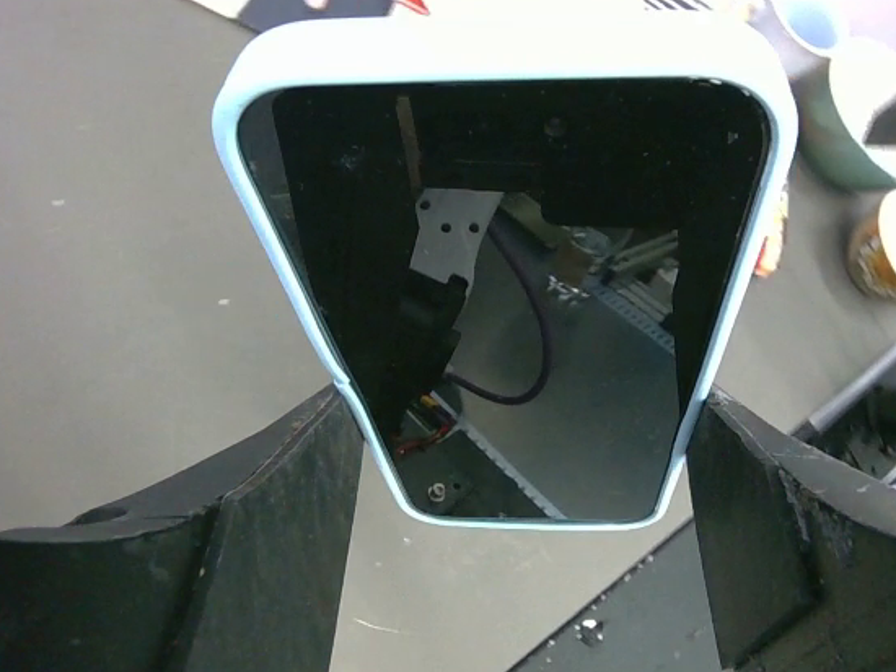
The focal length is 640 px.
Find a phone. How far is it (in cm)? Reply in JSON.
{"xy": [507, 215], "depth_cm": 9.8}
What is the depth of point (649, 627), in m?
0.44
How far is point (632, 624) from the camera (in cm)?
43.3
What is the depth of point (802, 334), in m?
0.58
